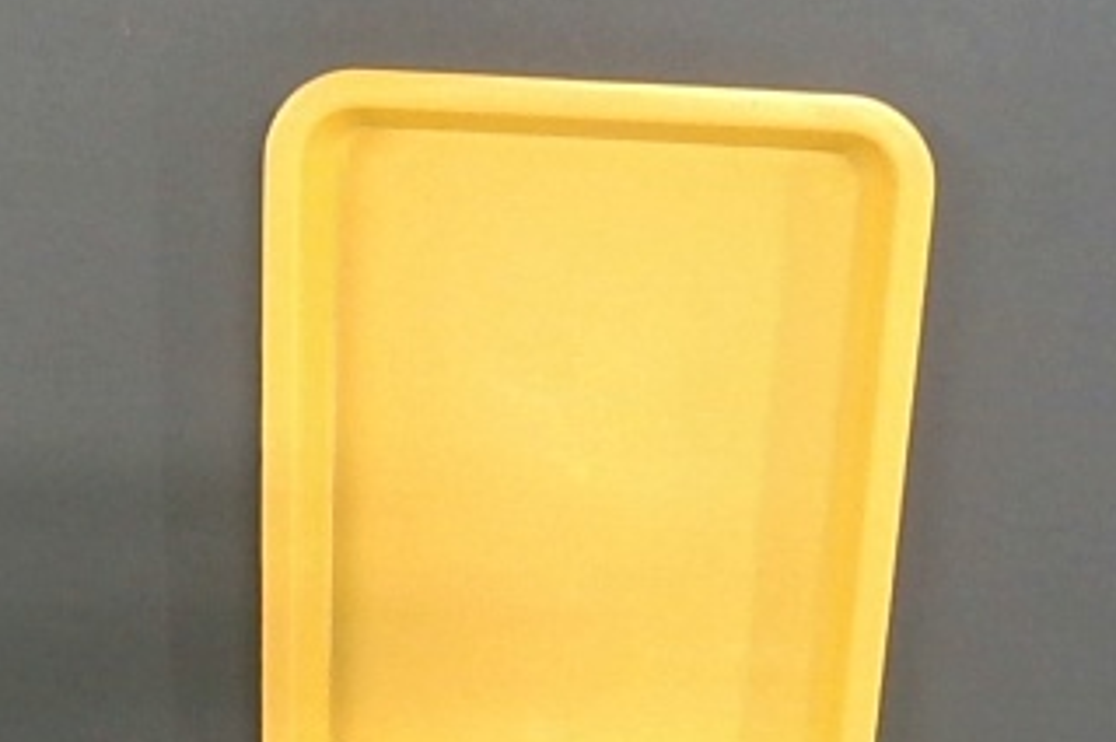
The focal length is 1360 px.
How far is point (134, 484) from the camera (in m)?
0.592
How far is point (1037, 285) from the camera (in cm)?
56.7
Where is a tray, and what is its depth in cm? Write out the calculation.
Pixel: (592, 327)
Opposite edges: (265, 451), (901, 483)
Apparent span = sqrt((901 - 265)^2 + (483 - 451)^2) = 637 px
True span ≈ 26.2 cm
Distance from the camera = focal length * true span / apparent span = 1360 * 26.2 / 637 = 55.9 cm
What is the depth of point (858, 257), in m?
0.562
